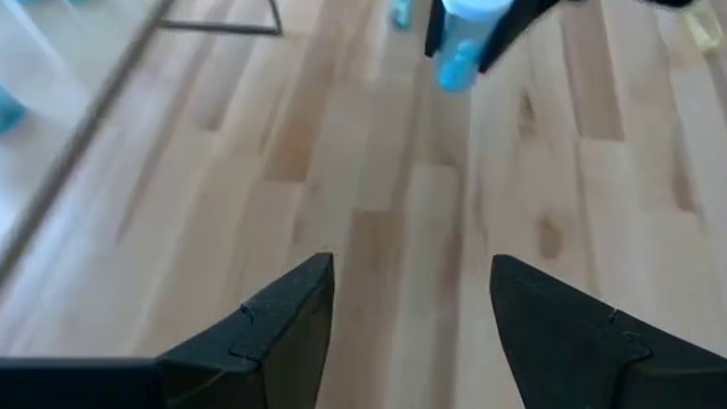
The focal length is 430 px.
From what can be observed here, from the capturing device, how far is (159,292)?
12.67 inches

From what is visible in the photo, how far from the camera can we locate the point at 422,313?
0.30 m

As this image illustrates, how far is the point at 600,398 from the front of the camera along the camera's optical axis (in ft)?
0.21

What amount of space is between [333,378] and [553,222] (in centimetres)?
19.7

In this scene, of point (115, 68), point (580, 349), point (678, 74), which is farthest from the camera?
point (678, 74)

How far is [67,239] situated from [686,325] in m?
0.46

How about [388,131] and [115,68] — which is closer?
[115,68]

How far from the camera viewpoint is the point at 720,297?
287mm

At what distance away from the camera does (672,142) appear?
35.1cm

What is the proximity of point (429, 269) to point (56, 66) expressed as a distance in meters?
0.26

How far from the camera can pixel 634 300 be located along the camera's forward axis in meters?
0.29

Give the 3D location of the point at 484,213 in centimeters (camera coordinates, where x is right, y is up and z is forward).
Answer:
(9.4, -0.7, 33.3)

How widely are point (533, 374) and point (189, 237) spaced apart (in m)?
0.31

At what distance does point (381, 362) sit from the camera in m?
0.28

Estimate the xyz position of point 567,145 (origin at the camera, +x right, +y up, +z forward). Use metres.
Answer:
(0.173, 0.050, 0.358)

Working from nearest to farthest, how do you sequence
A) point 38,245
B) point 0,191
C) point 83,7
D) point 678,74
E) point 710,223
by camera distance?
point 0,191, point 83,7, point 710,223, point 38,245, point 678,74

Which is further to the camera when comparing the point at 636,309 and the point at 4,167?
the point at 636,309

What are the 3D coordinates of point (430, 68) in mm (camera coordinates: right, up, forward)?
(65, 130, 412)

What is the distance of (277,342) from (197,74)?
0.43m

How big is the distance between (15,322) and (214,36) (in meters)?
0.31

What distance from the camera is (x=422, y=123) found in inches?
14.99

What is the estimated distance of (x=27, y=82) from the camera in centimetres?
23.2

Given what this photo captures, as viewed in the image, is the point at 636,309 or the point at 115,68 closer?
the point at 115,68
